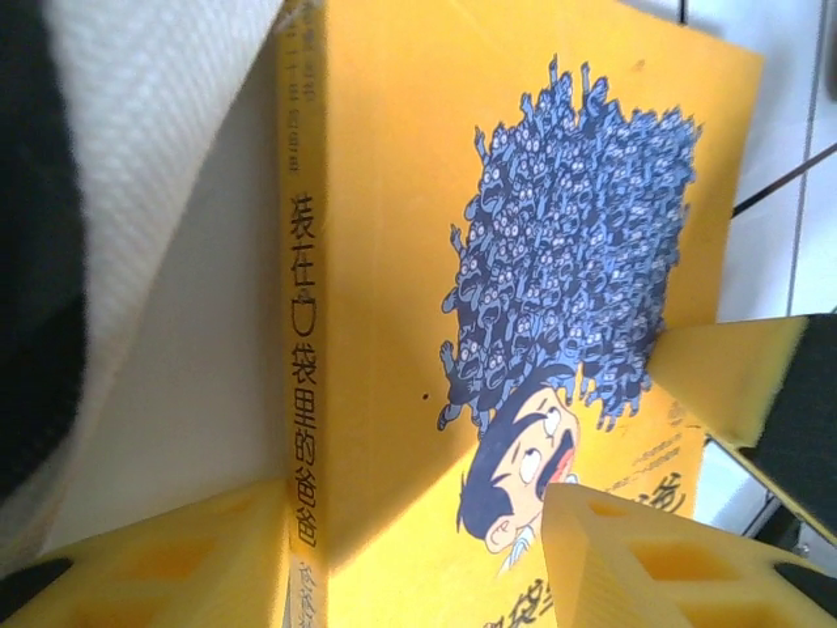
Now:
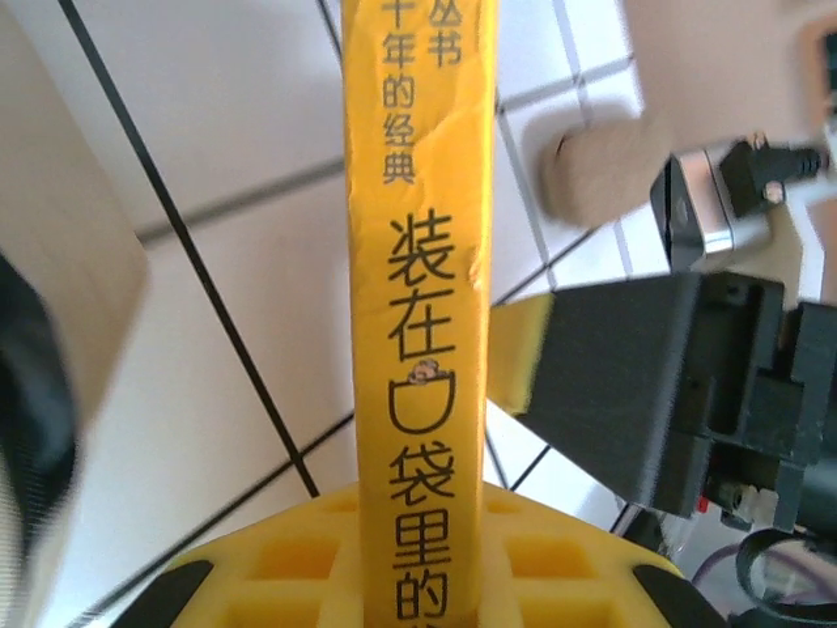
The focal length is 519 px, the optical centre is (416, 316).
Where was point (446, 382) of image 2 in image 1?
moved
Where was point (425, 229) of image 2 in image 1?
moved
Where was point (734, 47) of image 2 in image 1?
out of view
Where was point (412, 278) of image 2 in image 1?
moved
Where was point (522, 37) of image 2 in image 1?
out of view
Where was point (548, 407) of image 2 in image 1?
moved
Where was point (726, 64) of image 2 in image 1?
out of view
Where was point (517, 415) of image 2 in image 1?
moved
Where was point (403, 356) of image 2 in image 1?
moved
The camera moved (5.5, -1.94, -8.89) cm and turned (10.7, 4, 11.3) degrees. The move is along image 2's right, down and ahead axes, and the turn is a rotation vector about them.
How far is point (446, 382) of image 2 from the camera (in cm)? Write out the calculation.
In image 1: it moved, so can't triangulate
Depth by eye: about 5.1 cm
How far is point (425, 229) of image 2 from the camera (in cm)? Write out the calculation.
In image 1: it moved, so can't triangulate
Depth by eye: about 4.9 cm
